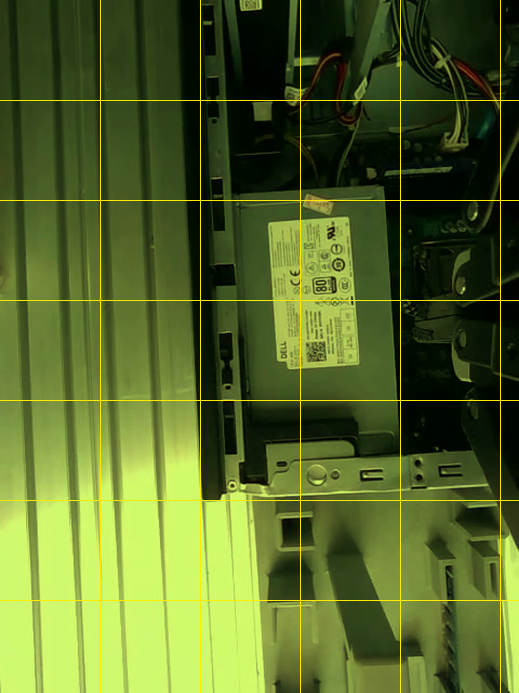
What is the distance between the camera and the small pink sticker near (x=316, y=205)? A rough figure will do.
22 cm

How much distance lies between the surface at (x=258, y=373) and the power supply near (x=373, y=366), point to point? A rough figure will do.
6 cm

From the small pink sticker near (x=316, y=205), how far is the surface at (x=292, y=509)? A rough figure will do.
23 cm

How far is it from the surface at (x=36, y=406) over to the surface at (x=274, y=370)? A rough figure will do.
27 cm

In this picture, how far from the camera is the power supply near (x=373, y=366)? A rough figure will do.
22 cm

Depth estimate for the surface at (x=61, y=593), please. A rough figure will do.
38 cm

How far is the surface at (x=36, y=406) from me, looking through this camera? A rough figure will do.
38 cm

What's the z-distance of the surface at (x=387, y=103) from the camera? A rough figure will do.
38 cm

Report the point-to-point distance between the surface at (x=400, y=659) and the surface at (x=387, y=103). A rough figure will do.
42 cm

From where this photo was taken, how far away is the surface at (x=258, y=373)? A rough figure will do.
22 cm

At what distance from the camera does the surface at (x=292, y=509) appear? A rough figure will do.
34 cm

